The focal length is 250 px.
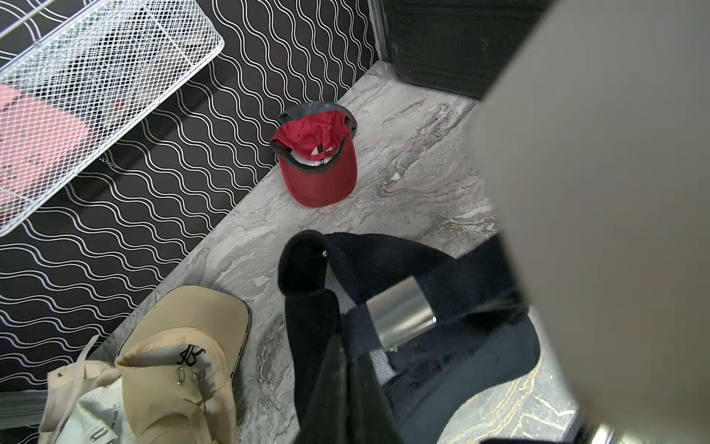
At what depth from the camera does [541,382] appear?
0.326 m

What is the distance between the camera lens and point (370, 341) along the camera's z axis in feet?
0.508

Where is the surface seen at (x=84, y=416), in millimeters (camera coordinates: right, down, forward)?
(-420, 306, 393)

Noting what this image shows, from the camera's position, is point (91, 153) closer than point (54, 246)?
Yes

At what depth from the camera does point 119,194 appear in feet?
1.611

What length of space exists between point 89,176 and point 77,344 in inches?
15.61

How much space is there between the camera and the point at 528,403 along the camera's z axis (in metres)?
0.321

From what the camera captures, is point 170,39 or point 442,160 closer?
point 170,39

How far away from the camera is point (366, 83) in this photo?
2.372 ft

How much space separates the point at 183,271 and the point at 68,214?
226 millimetres

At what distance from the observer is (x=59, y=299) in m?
0.509

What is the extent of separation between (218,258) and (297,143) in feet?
1.032

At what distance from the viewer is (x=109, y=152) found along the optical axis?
455 mm

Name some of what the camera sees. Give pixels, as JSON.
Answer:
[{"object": "metal buckle", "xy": [399, 319]}]

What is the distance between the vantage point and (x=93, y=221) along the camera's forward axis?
485mm

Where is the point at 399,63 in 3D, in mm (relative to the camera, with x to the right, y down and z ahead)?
(126, -346, 625)

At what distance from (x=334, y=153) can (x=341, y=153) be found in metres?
0.037

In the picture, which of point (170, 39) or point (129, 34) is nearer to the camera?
point (129, 34)
